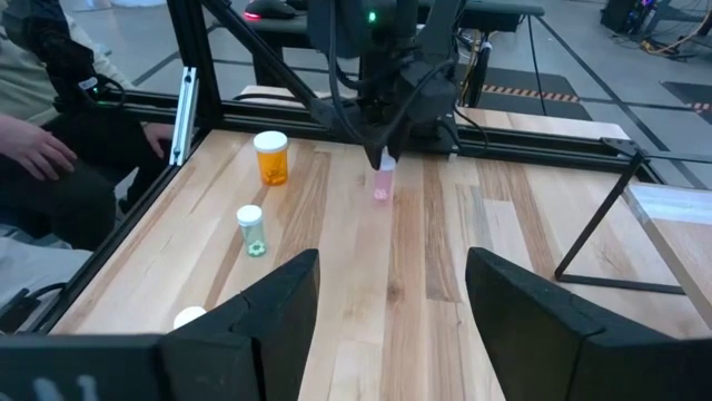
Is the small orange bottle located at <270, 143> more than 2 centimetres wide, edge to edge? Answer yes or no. Yes
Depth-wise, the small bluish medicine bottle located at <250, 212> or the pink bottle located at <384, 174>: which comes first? The small bluish medicine bottle
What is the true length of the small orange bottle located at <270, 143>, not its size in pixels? About 7.6 centimetres
